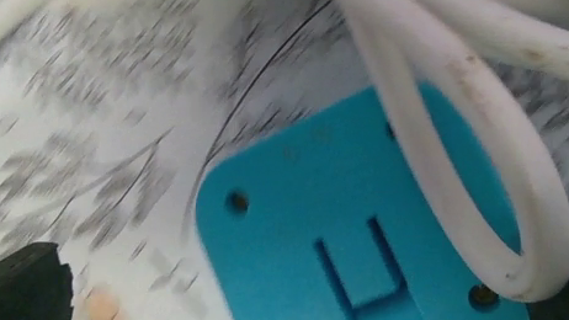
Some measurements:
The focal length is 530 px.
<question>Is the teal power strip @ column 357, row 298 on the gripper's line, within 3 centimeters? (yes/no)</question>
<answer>yes</answer>
